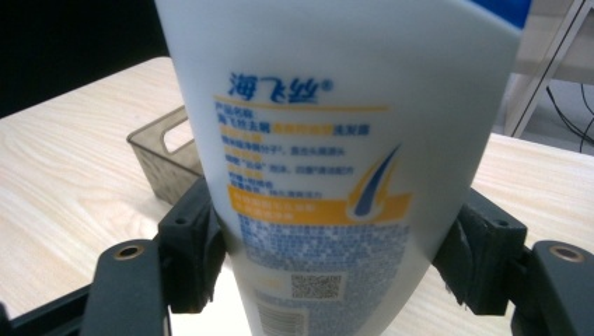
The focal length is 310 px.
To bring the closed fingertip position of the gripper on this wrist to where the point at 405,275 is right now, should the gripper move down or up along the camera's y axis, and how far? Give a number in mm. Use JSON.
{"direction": "down", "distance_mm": 18}

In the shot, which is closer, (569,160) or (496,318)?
(496,318)

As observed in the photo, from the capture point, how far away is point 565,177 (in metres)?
0.334

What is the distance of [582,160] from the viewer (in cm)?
35.5

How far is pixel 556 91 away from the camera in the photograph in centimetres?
155.8

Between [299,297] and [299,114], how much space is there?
1.77 inches

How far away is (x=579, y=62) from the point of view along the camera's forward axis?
1078mm

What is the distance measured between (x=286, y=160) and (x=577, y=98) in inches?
80.70

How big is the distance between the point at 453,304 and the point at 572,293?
21.4 centimetres

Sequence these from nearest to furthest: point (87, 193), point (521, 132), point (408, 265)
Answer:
point (408, 265) → point (87, 193) → point (521, 132)

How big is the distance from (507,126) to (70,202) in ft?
5.138

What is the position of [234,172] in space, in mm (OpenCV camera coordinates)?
(-10, 1, 49)

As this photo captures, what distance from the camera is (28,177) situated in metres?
0.370

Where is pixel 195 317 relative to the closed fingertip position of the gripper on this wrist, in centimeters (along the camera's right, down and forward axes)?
(-8.6, 10.8, 12.0)

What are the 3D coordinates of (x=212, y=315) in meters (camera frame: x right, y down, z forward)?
(-0.065, 0.114, 0.233)

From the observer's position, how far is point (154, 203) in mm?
327

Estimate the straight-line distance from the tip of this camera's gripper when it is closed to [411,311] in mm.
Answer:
176

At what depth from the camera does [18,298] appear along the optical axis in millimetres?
250

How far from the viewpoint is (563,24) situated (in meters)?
1.026

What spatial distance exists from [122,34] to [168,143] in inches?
36.40

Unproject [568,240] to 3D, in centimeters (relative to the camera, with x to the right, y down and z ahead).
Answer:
(24.5, 6.5, 27.2)

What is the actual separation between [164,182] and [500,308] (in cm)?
28.3

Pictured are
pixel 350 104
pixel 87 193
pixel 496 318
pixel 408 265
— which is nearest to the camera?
pixel 350 104

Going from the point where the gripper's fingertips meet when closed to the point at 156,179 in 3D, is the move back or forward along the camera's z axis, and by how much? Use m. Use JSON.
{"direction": "forward", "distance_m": 0.188}

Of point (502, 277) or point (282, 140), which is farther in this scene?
point (502, 277)

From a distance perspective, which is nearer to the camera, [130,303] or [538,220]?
[130,303]

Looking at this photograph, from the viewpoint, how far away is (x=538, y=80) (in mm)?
1151
